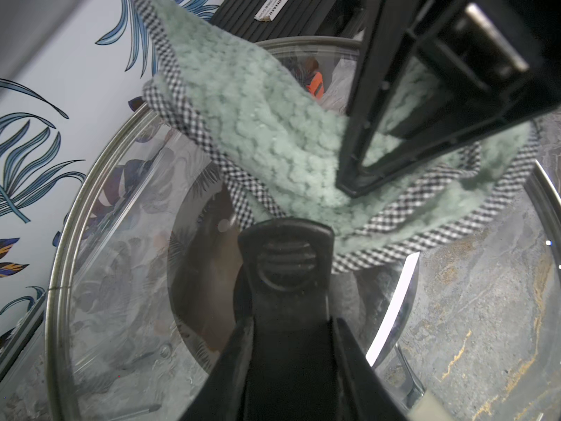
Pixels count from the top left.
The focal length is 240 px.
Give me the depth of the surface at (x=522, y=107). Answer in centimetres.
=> Roughly 7.5 cm.
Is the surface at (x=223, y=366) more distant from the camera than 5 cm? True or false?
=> True.
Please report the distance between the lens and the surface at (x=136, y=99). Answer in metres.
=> Roughly 0.439 m.
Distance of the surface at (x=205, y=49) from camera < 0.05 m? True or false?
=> False.
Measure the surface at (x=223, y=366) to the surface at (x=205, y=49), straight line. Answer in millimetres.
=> Roughly 129 mm.
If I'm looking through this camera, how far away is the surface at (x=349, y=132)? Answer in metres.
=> Roughly 0.096 m.
